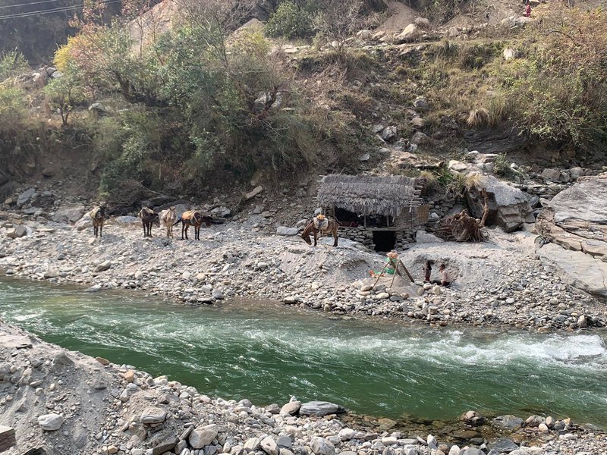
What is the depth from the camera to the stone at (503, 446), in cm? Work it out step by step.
Edges: (487, 446), (518, 445)
True size across the view ≈ 39.9 cm
Size in the image = √((518 - 487)² + (446 - 445)²) = 31 px
Focal length ≈ 480 px
Depth = focal length × true size / size in the image = 480 × 39.9 / 31 = 617.8 cm
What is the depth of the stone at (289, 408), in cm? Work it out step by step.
Edges: (280, 410), (301, 406)
True size across the view ≈ 30.6 cm
Size in the image = √((301 - 280)² + (410 - 406)²) = 21 px
Depth = focal length × true size / size in the image = 480 × 30.6 / 21 = 699.4 cm
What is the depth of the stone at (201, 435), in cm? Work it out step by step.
Edges: (189, 443), (218, 428)
True size across the view ≈ 37.5 cm
Size in the image = √((218 - 189)² + (443 - 428)²) = 33 px
Depth = focal length × true size / size in the image = 480 × 37.5 / 33 = 545.5 cm
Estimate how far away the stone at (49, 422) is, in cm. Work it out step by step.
Edges: (37, 423), (64, 418)
True size across the view ≈ 30.1 cm
Size in the image = √((64 - 37)² + (423 - 418)²) = 27 px
Depth = focal length × true size / size in the image = 480 × 30.1 / 27 = 535.1 cm
